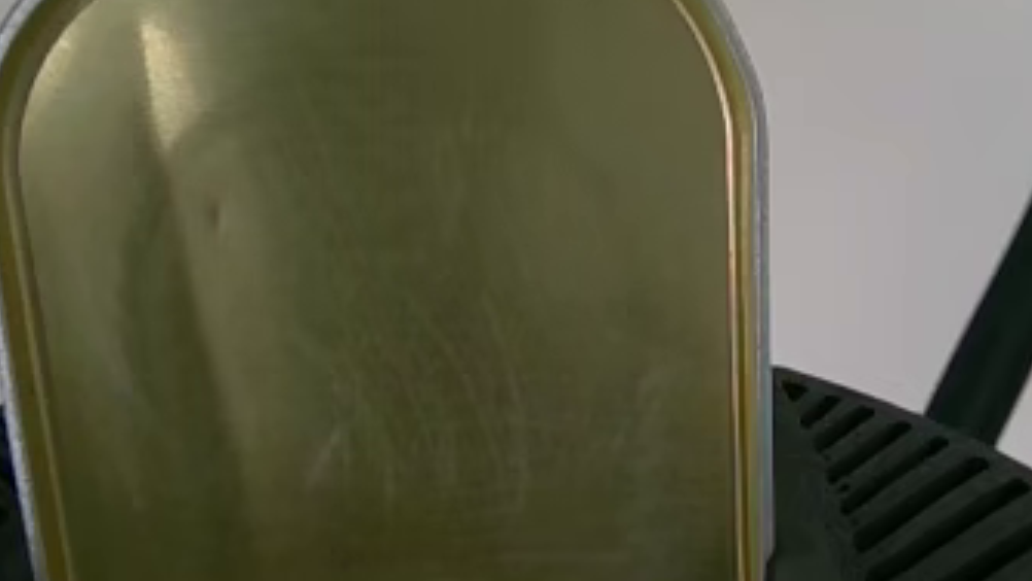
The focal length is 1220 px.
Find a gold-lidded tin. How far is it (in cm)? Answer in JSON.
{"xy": [366, 199], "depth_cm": 8.4}
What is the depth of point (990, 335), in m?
0.266
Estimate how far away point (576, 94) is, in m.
0.084
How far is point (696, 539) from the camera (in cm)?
8.9
